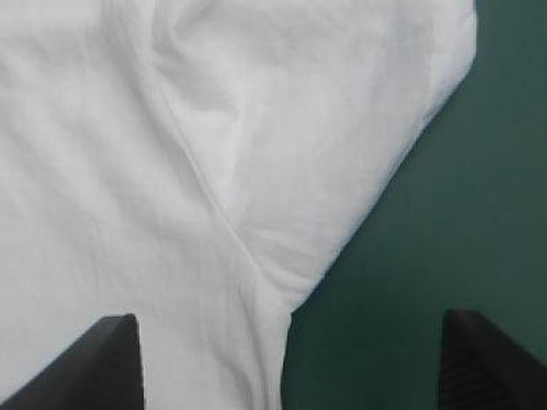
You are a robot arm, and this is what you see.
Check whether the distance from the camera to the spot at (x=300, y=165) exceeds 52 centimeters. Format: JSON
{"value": false}
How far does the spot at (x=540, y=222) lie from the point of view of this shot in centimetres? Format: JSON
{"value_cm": 27.6}
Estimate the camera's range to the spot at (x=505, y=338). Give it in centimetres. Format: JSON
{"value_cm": 10.7}
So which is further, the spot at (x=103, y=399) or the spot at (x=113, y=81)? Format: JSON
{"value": "spot at (x=113, y=81)"}
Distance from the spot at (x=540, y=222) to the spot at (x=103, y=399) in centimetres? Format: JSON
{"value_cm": 22.0}
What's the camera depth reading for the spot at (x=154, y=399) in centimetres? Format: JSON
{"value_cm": 27.8}
